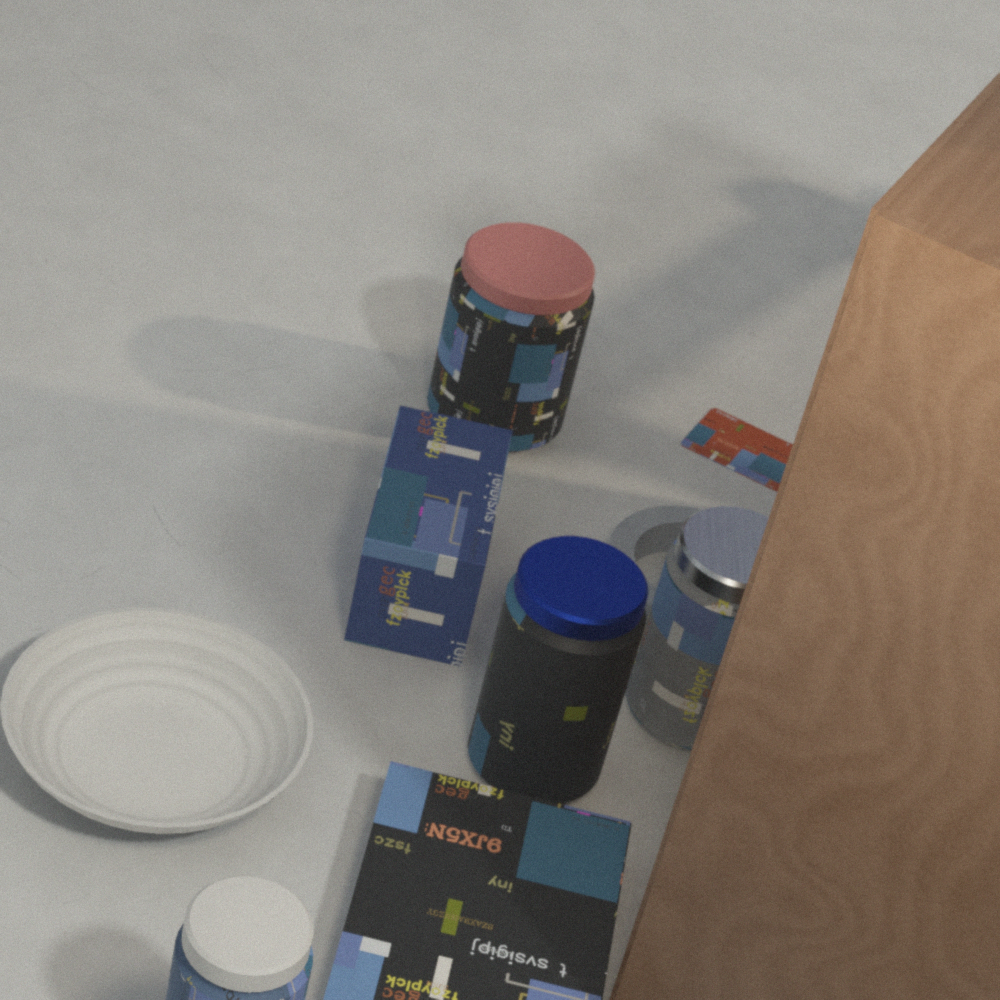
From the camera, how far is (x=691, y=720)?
1397 millimetres

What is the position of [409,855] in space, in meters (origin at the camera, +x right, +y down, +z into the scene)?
(-0.046, 0.179, 1.273)

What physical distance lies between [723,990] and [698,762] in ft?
0.42

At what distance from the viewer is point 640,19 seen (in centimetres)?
208.9

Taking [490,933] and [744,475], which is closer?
[490,933]

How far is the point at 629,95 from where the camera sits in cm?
198.6

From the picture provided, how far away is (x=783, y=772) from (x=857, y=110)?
106.3cm

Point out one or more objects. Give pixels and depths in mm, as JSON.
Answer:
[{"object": "box", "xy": [428, 536], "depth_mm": 1397}, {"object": "card", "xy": [740, 447], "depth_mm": 1649}]

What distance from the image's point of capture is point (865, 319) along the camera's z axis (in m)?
0.95

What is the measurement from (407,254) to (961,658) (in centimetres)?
82.1

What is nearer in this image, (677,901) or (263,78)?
(677,901)

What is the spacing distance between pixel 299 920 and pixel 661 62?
1.10m

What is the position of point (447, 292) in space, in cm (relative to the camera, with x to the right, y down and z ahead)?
(-3.6, -14.2, 172.5)

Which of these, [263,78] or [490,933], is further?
[263,78]

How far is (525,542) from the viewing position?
1.53 meters

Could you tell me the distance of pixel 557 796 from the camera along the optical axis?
53.25 inches

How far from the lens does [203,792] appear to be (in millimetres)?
1317

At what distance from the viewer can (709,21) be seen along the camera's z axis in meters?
2.11
